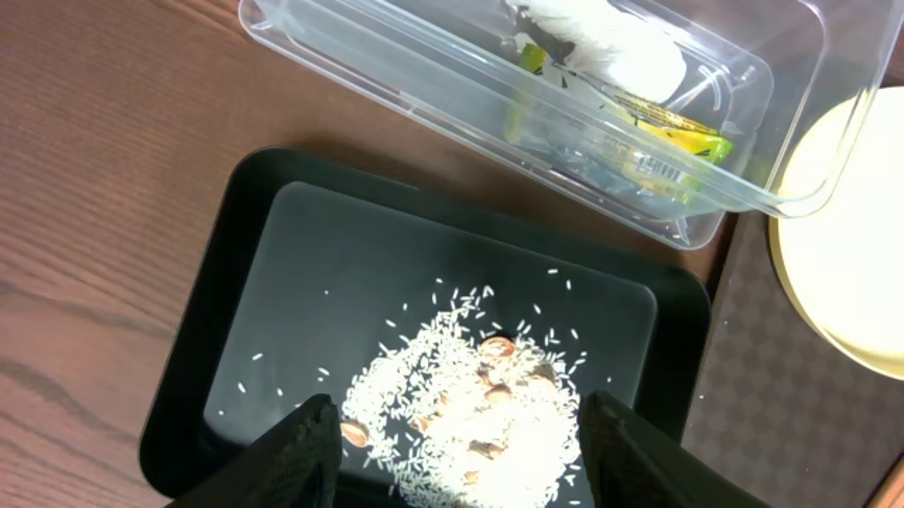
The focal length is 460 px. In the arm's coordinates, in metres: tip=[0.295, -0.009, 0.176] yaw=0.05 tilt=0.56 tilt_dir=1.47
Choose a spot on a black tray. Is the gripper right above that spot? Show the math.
Black tray: pixel (336, 242)
Spot straight below the gripper: (425, 339)
Error right in the image ≈ -0.054 m
Error up in the image ≈ 0.059 m
Image right, in the arm's axes = (cos(yaw), sin(yaw)) = (cos(0.05), sin(0.05)) = (0.999, 0.050)
Image up, in the arm's axes = (-sin(yaw), cos(yaw)) = (-0.050, 0.999)
Move = error right * image right + error up * image up = -0.054 * (0.999, 0.050) + 0.059 * (-0.050, 0.999) = (-0.057, 0.056) m
Goal = tip + move = (0.295, -0.009) + (-0.057, 0.056) = (0.238, 0.047) m
Length of the move = sqrt((-0.057)^2 + 0.056^2) = 0.080 m
Lined up (within 0.02 m)? 0.080 >= 0.02, so no
